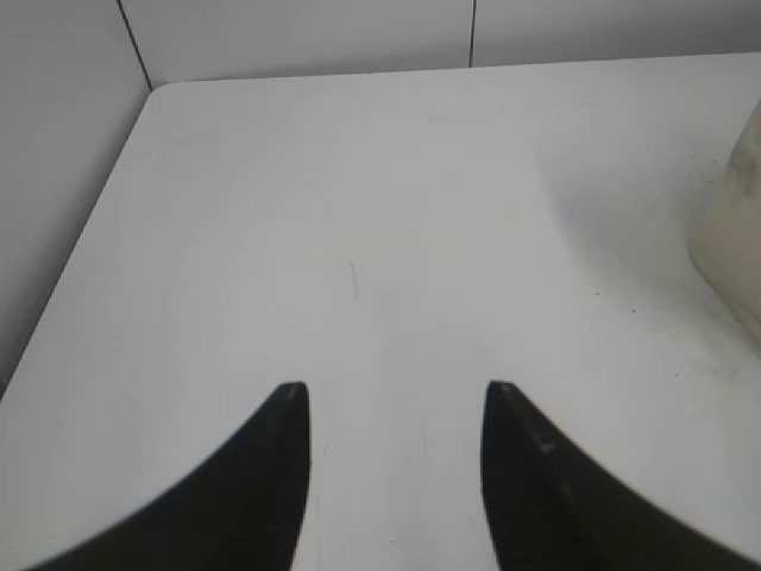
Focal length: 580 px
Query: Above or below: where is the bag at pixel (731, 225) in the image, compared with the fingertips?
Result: above
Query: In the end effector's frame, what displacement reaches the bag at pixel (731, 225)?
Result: 22.6 cm to the right, then 3.8 cm down, then 27.3 cm forward
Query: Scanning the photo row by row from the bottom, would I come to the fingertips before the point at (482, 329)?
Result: yep
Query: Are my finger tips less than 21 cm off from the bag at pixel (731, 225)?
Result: nope
